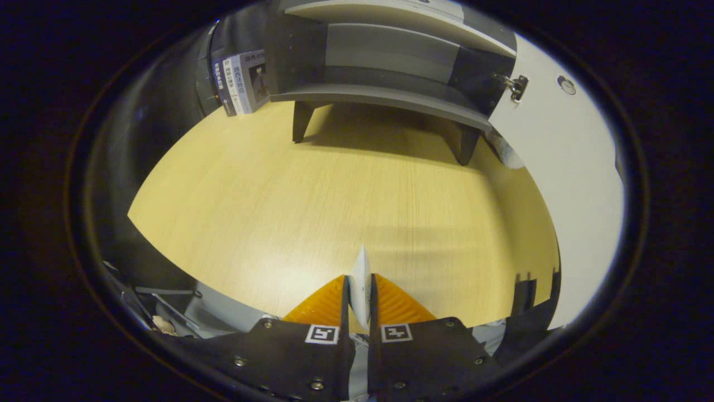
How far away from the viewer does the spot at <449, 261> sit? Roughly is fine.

21 centimeters

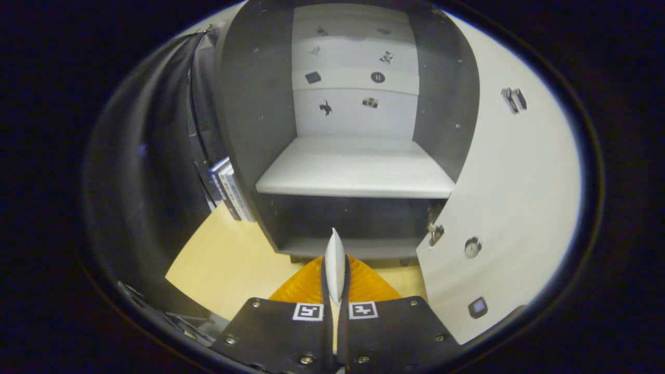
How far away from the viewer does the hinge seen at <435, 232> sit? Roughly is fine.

28 centimeters

